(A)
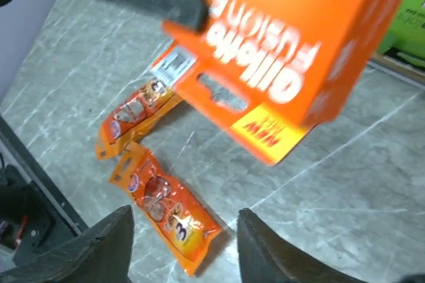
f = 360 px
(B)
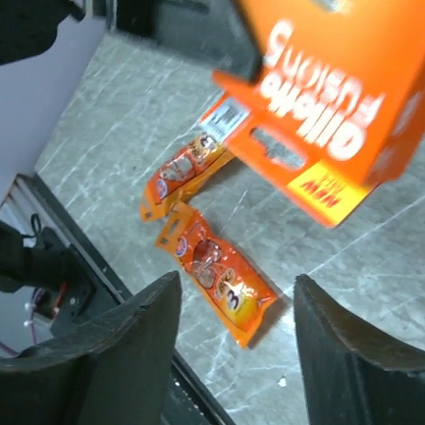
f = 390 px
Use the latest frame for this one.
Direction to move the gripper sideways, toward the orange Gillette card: right.
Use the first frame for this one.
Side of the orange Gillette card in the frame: right.
